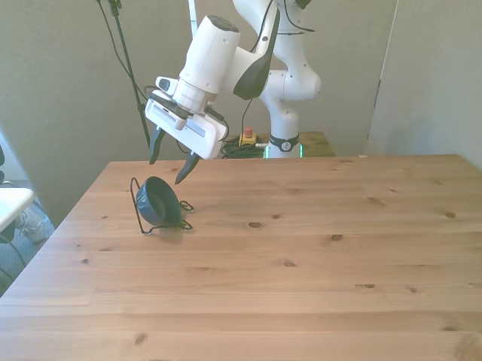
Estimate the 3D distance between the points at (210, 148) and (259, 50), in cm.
26.4
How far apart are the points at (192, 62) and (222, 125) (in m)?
0.132
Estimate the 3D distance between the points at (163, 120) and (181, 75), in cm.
11.4
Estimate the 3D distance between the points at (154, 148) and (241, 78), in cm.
25.3
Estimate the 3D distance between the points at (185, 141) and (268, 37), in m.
0.312
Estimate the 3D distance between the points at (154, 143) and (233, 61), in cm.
25.2
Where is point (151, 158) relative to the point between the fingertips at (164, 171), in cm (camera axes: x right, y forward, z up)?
-3.0, 0.1, 3.0
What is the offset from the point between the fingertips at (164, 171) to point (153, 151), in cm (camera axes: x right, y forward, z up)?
-2.4, -0.8, 4.5
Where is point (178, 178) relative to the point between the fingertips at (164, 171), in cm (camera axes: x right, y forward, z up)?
3.8, -3.1, -1.8
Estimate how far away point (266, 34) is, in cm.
68.0
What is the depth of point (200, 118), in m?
0.599
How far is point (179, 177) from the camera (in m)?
0.665
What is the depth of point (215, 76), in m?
0.572
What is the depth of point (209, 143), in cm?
59.8
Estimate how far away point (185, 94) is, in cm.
57.7
